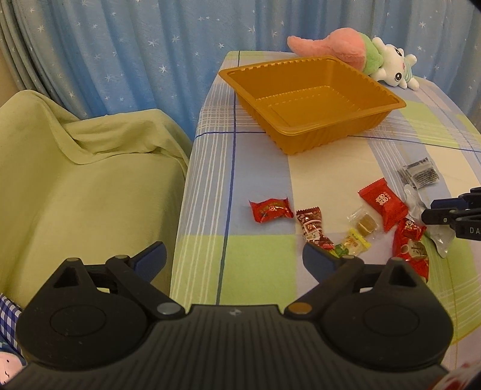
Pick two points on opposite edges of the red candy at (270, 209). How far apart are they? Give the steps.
Physical size ≈ 2.4 cm
Endpoints: (269, 199), (273, 220)
Size in pixels = √((273 - 269)² + (220 - 199)²) = 21 px
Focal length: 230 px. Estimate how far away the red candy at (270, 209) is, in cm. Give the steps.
Depth = focal length · physical size / size in pixels = 230 · 2.4 / 21 = 26.3 cm
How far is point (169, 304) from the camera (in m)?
0.061
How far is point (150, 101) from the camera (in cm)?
85.7
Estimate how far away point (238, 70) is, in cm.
35.9
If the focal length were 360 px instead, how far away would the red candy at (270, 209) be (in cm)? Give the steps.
Depth = focal length · physical size / size in pixels = 360 · 2.4 / 21 = 41.1 cm
